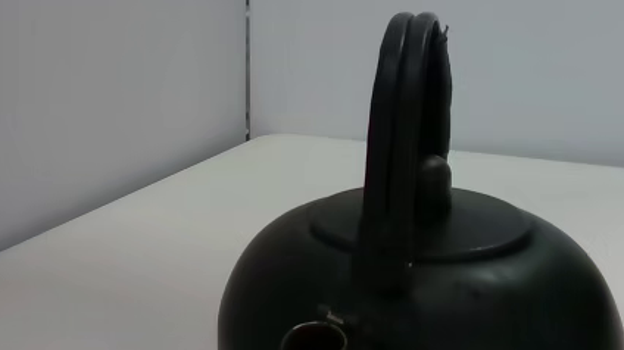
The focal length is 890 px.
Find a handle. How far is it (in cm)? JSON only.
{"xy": [408, 184], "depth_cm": 25.2}
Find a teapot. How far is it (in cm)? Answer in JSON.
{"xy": [421, 343], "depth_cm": 24.6}
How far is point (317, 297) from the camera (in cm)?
26.5
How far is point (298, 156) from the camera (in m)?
0.735
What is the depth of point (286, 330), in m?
0.270
